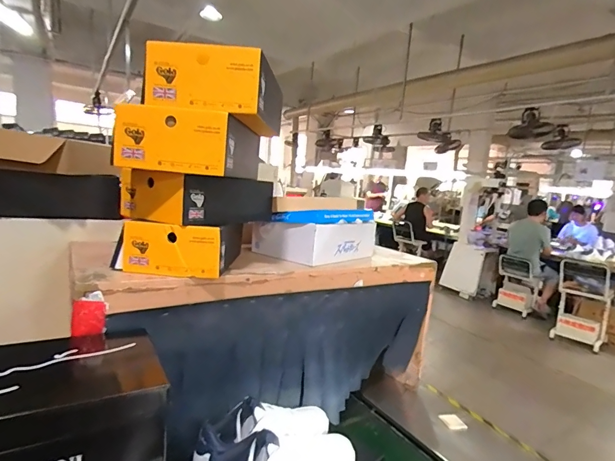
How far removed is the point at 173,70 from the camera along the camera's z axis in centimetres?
70.3

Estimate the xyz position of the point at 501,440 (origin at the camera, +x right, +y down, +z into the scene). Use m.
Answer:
(0.523, 0.568, 1.018)

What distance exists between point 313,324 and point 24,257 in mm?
742

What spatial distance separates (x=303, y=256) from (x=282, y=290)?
0.13 meters

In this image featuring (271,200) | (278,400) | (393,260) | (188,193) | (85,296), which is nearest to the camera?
(85,296)

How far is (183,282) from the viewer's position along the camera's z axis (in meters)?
0.77

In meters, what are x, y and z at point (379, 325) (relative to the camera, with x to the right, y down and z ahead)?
(0.208, 0.276, 1.090)

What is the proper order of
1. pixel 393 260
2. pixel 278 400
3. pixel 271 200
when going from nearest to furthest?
pixel 278 400 < pixel 271 200 < pixel 393 260

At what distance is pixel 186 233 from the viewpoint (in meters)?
0.76

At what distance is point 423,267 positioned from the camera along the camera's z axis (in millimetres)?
1174

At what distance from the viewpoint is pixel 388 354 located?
1.29 meters

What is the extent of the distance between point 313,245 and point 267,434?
45.4cm

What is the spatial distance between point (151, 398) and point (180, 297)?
27.9 cm

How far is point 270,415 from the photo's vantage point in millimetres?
742

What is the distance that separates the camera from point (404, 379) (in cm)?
127.5

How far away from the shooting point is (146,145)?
719 mm

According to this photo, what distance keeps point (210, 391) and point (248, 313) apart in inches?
7.22

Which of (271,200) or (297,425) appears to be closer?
(297,425)

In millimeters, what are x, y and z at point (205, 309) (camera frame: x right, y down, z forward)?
(-218, 169, 803)

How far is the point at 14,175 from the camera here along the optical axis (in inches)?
33.96

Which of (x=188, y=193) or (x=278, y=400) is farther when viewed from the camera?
(x=278, y=400)

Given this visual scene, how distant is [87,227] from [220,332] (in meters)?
0.48

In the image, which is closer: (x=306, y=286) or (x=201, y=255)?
(x=201, y=255)
